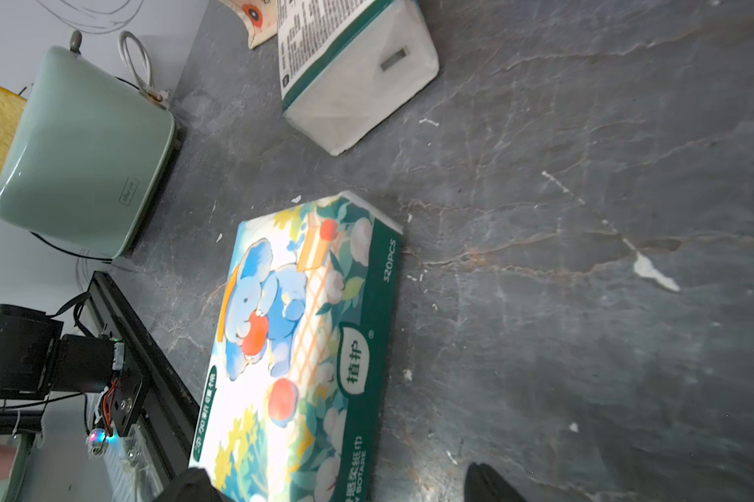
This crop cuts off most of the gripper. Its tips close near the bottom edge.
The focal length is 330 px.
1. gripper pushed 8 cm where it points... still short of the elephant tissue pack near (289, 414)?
Nope
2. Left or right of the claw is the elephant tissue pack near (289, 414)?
Left
